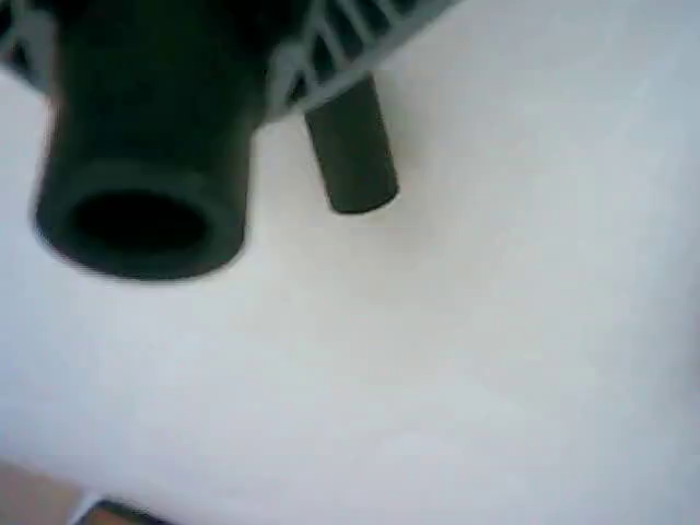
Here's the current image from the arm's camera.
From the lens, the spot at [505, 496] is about 24.2 cm away.
